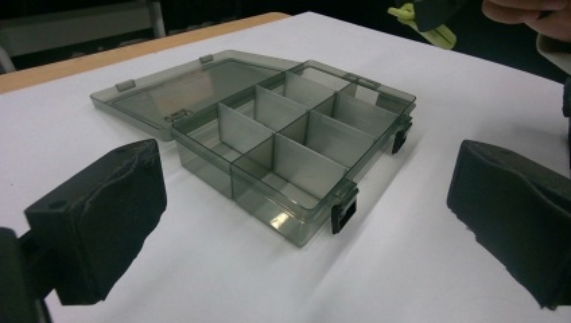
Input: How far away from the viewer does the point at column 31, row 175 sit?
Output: 8.9in
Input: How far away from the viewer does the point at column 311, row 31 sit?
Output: 22.2in
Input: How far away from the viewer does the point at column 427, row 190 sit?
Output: 9.9in
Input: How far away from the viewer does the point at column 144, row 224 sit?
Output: 3.0in
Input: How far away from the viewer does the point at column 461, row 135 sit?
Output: 13.0in
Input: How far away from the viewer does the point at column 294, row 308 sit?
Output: 6.6in
